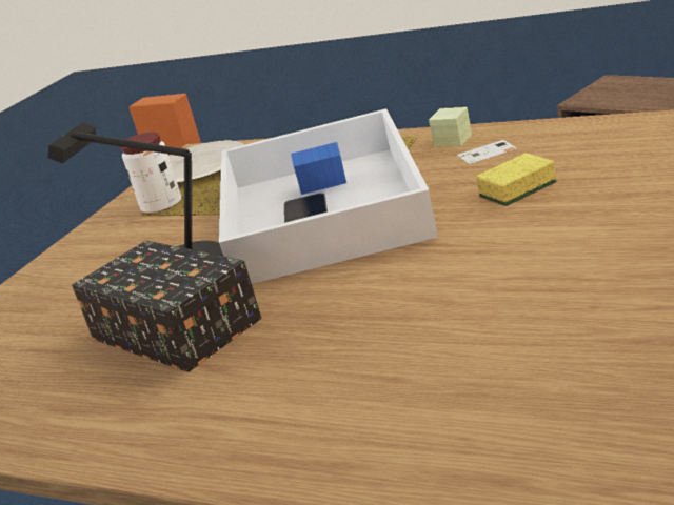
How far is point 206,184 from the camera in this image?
1.778 meters

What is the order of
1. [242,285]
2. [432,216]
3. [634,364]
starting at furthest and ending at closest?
1. [432,216]
2. [242,285]
3. [634,364]

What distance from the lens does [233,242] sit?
4.372ft

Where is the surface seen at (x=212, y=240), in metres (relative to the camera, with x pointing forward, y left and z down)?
(1.543, 0.202, -0.020)

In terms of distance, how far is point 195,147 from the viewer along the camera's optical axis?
1.950m

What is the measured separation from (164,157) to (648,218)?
2.722 ft

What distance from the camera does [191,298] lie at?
3.845 feet

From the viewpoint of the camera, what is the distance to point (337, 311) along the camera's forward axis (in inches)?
48.77

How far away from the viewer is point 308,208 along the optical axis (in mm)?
1534

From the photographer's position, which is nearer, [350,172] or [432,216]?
[432,216]

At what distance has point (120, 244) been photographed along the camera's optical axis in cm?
161.7

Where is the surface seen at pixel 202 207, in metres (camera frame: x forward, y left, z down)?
(1.676, 0.236, -0.079)

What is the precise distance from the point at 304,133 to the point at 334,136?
53mm

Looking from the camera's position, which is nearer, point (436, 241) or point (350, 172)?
point (436, 241)

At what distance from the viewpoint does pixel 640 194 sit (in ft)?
4.409

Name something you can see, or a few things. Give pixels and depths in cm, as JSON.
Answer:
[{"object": "sponge", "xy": [516, 179], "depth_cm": 140.1}, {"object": "box", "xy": [169, 303], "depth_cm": 116.6}, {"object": "card", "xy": [487, 152], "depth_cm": 161.1}]

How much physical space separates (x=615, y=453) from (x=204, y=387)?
490 mm

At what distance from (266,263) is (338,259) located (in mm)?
102
